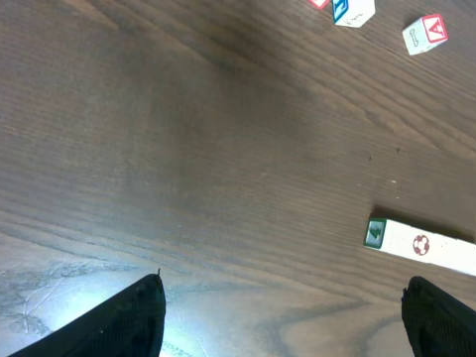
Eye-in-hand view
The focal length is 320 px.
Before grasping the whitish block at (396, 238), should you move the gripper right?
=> Yes
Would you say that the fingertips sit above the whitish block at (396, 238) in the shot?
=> No
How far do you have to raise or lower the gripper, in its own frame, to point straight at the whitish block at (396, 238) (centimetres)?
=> 11.1 centimetres down
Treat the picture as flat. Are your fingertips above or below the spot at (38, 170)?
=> Below
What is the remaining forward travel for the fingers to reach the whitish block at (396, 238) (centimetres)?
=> ~17.7 centimetres
